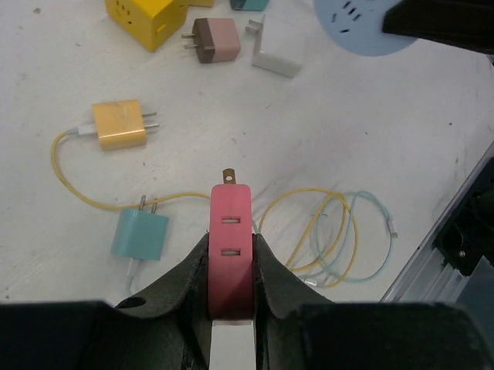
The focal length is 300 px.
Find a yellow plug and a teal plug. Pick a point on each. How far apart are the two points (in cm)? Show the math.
Yellow plug: pixel (119, 119), depth ≈ 27.7 cm
Teal plug: pixel (141, 230), depth ≈ 26.6 cm
Offset in the image plane ≈ 10.4 cm
Depth offset = 27.7 - 26.6 = 1.1 cm
Straight-line distance = √(offset in the image plane² + depth offset²) = √(10.4² + 1.1²) = 10.5 cm
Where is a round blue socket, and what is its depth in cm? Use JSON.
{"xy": [352, 22], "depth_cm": 23.5}
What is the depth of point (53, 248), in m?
0.270
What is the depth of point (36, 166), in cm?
27.5
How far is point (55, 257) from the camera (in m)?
0.270
